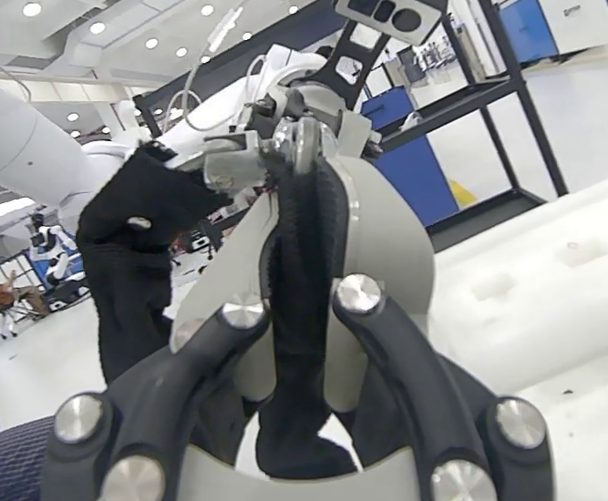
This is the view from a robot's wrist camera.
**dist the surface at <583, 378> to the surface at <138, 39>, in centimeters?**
around 692.4 centimetres

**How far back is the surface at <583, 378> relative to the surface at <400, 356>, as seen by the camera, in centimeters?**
around 25.0 centimetres

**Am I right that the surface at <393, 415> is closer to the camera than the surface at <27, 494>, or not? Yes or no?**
yes

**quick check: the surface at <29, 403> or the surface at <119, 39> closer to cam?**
the surface at <29, 403>

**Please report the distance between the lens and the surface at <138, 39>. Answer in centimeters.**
around 593.9 centimetres

